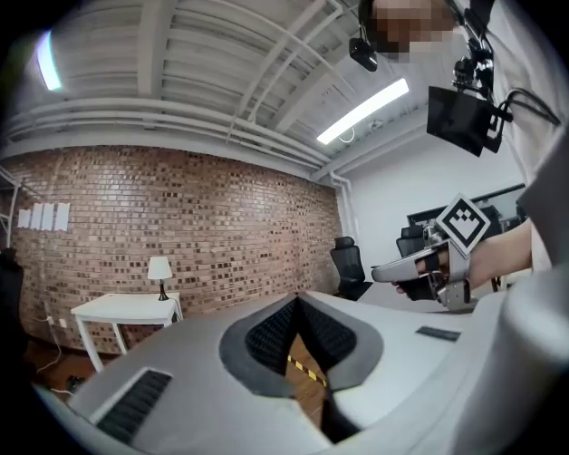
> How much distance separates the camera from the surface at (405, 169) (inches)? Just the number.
66.1
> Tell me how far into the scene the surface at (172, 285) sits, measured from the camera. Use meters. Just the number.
1.065
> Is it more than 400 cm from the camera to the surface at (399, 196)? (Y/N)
N
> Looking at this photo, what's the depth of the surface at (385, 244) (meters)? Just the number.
1.998
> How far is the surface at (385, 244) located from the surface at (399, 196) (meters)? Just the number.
0.838
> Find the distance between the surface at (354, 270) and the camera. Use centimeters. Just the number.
166.4
